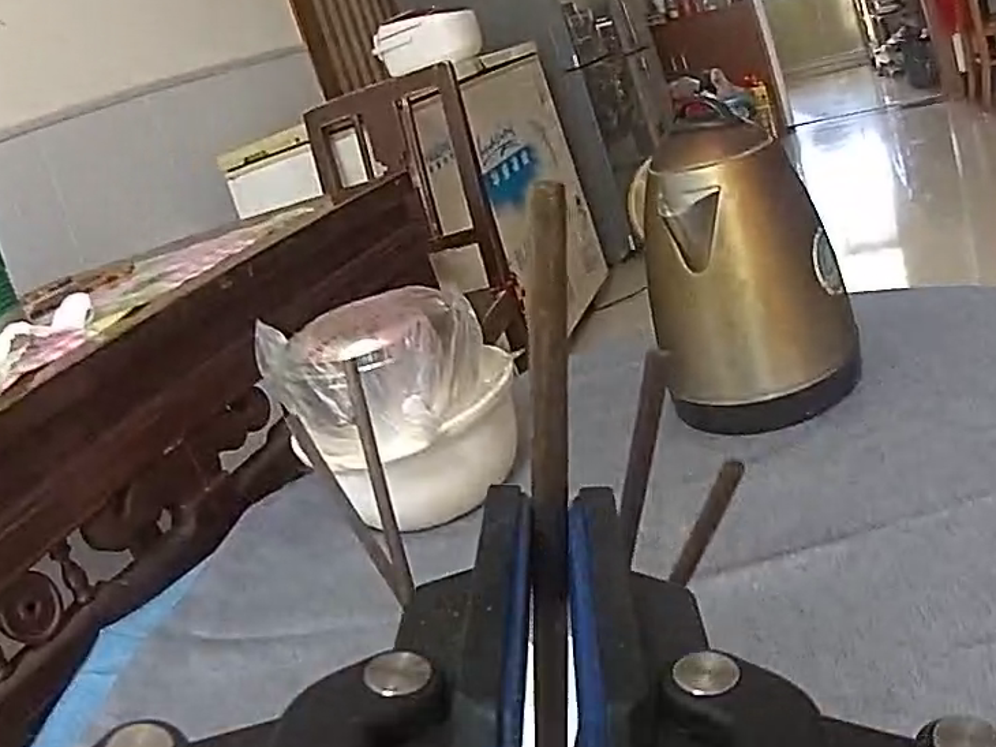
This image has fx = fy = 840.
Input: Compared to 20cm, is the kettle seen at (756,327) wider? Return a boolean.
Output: False
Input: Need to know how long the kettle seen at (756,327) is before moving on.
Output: Along its longest axis, the kettle seen at (756,327) measures 22.8cm.
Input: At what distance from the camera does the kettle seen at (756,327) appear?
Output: The distance from the camera to the kettle seen at (756,327) is 57.0cm.
